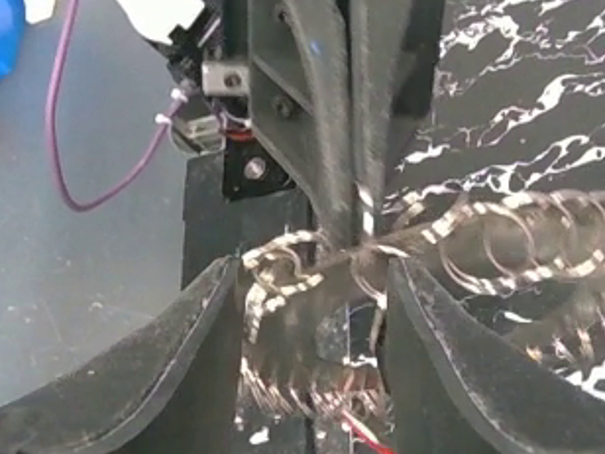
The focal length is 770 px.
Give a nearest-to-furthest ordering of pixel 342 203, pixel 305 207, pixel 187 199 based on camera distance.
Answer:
pixel 342 203 → pixel 305 207 → pixel 187 199

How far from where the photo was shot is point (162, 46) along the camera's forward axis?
0.60m

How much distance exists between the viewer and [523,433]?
69mm

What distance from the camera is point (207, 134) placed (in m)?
0.72

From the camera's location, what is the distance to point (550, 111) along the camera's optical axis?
1.885 feet

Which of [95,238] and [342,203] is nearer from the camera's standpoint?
[342,203]

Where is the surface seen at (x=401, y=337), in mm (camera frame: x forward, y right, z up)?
(124, 16, -17)

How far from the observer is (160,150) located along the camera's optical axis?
2.461 feet

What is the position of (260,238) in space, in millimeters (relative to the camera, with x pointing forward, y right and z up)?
(653, -35, -9)

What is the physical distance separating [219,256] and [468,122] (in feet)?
0.78

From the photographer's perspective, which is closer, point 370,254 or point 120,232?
point 370,254

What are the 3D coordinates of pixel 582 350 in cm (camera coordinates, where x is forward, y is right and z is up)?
(49.0, 17.8, -7.8)

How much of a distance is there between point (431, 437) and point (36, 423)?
4.6 cm

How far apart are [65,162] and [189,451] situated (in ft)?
2.50

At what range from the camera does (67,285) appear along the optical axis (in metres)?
0.73

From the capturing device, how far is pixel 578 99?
22.36 inches

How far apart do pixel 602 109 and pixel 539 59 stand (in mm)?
69

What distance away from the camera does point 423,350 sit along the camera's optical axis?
9.9 centimetres

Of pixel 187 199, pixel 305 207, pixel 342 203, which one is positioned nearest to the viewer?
pixel 342 203

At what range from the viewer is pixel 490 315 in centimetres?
53.5

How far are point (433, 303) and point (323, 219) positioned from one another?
0.08 m

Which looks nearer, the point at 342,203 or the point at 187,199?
the point at 342,203

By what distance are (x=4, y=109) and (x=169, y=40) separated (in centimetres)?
39.7
